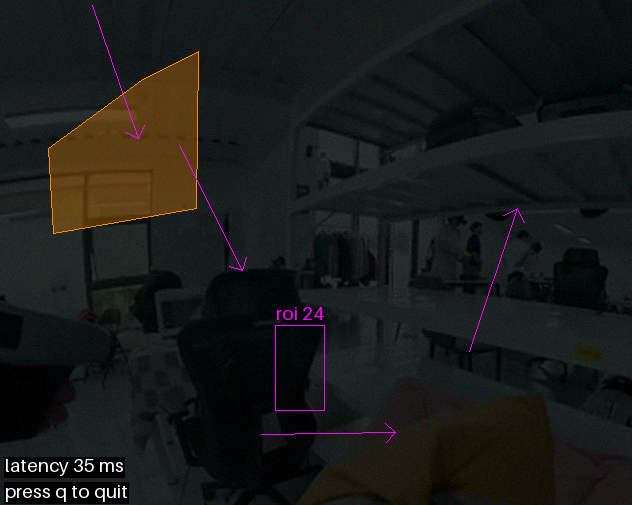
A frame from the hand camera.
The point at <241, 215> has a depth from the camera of 4.4 metres.
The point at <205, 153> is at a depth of 4.4 metres.
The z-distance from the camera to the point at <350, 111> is 1.4 metres.
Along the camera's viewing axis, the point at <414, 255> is 5.3 metres out.
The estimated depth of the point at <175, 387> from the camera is 1.5 metres.
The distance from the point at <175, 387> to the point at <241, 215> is 3.2 metres.
